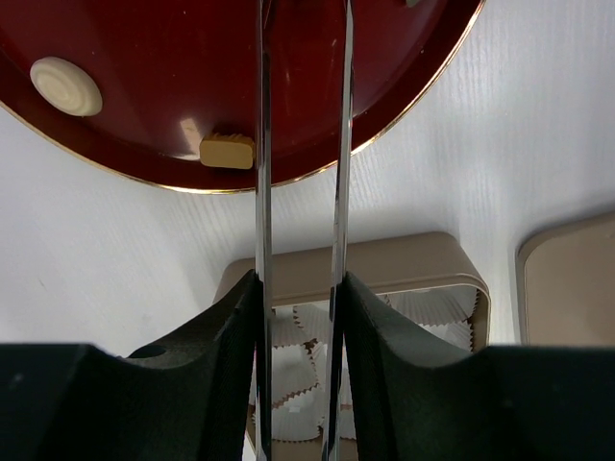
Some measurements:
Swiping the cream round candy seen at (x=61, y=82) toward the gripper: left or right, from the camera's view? right
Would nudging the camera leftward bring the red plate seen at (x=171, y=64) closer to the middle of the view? yes
